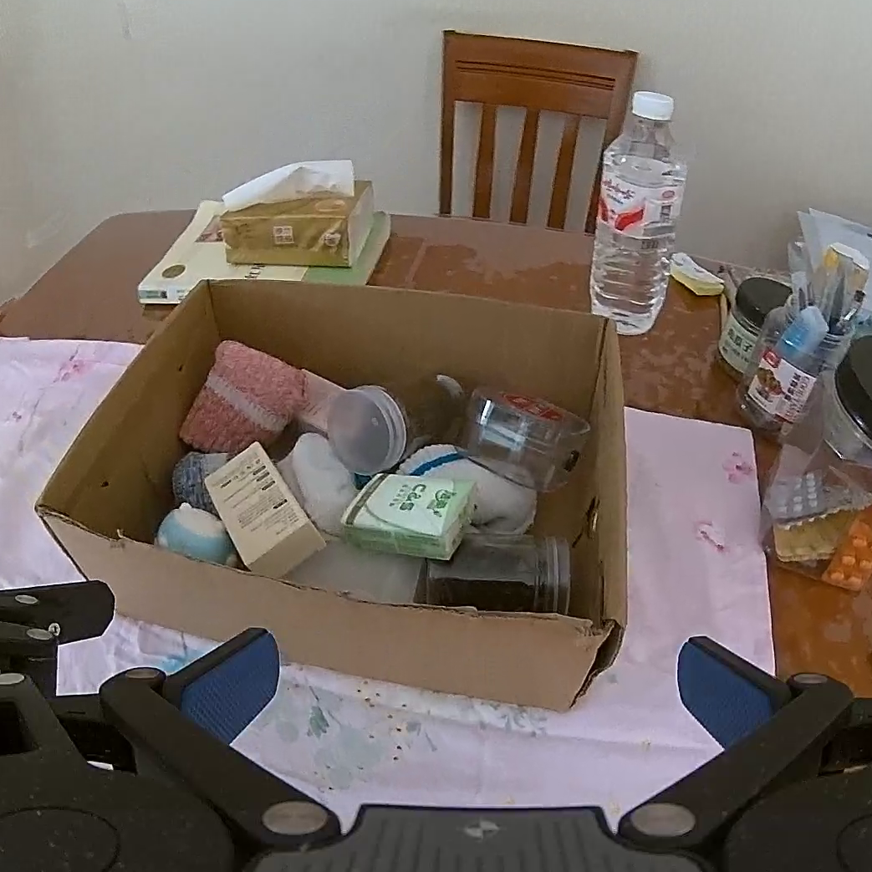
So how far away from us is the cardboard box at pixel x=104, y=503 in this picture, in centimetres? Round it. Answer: 32cm
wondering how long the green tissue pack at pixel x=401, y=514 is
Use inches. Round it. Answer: 3in
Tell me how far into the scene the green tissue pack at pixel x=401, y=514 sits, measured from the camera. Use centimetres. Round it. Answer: 32cm
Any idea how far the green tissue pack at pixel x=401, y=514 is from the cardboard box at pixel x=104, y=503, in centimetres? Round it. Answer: 18cm
